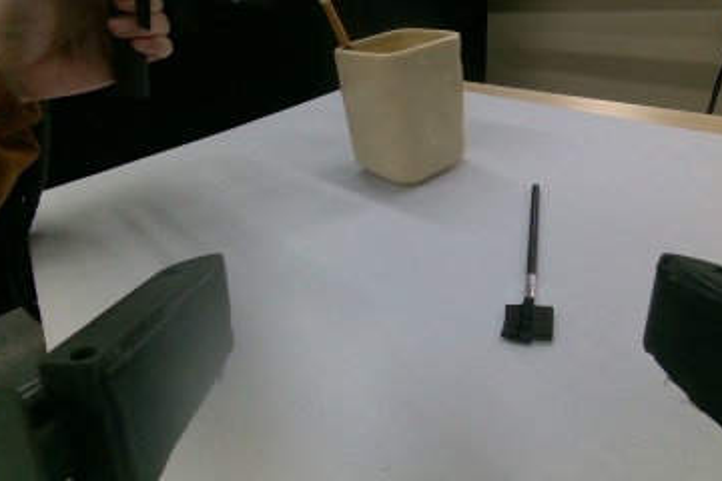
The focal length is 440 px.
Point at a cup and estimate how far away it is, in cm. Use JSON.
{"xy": [400, 75], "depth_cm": 31.6}
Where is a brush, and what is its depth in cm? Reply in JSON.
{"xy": [528, 325], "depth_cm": 22.1}
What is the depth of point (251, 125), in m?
0.590
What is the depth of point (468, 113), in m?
0.504
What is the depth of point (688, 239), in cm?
26.4
